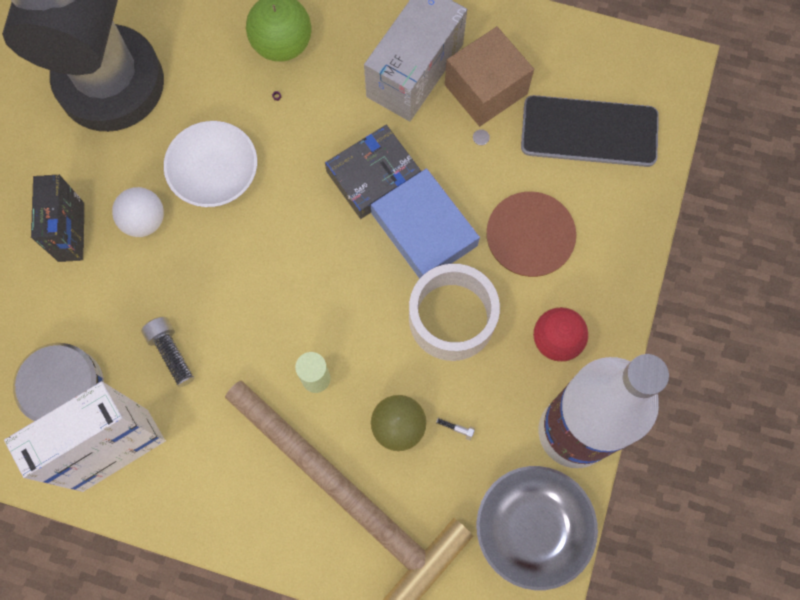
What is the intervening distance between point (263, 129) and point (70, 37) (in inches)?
9.67

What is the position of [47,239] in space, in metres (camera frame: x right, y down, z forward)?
(-0.360, -0.062, 0.958)

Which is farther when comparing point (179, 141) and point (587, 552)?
point (179, 141)

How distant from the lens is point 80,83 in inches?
39.94

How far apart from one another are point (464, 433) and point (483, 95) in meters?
0.36

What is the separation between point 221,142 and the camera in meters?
1.06

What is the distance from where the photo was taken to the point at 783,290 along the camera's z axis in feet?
6.40

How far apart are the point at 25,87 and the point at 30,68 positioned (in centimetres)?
2.5

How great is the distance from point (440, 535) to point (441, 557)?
0.02 meters

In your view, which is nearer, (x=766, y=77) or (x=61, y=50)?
(x=61, y=50)

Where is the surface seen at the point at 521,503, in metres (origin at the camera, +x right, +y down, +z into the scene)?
(0.123, 0.207, 0.952)

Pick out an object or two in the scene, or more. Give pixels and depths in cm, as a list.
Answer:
- box (371, 169): 102.7 cm

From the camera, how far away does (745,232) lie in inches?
78.22

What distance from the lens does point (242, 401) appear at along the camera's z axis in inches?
37.76

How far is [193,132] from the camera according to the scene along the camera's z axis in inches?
41.20

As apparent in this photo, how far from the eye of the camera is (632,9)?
2.13m

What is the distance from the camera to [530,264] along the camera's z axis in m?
1.02

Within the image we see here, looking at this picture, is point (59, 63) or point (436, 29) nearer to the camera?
point (59, 63)
